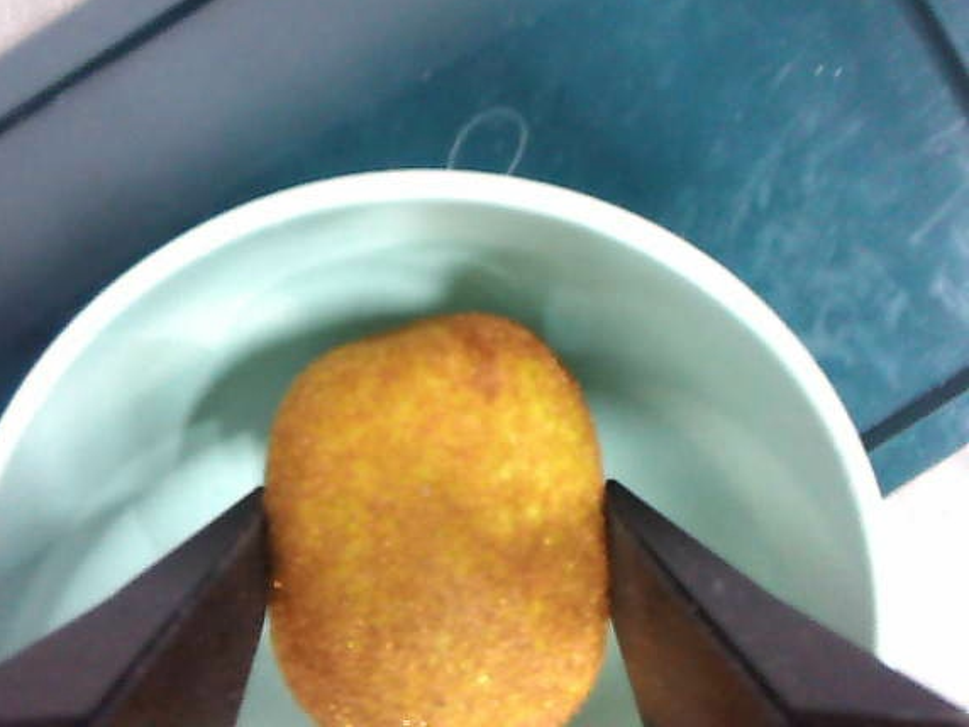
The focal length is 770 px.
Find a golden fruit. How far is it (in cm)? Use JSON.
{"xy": [436, 522], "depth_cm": 10.5}
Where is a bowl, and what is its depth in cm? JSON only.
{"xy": [107, 388], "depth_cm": 10.6}
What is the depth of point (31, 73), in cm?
15.0
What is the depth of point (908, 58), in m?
0.153
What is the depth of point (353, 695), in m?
0.106
